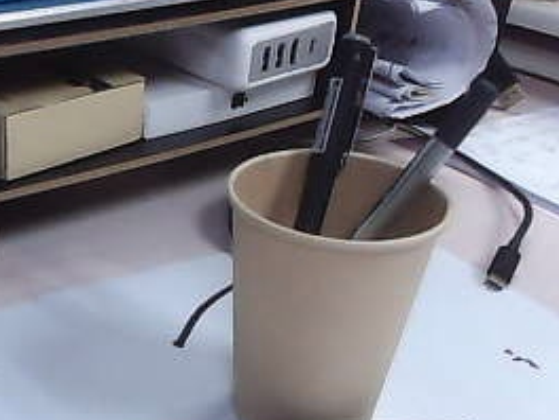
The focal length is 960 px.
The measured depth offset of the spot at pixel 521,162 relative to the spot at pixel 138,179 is 8cm.
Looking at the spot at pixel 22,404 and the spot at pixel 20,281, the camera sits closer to the spot at pixel 22,404.
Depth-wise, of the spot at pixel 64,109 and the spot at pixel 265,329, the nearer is the spot at pixel 265,329.
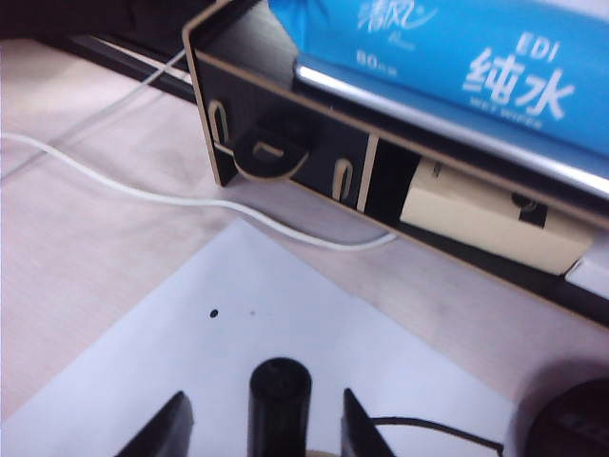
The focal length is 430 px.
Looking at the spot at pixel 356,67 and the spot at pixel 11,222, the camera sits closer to the spot at pixel 356,67.
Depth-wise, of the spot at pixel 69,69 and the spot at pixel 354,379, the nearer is the spot at pixel 354,379.
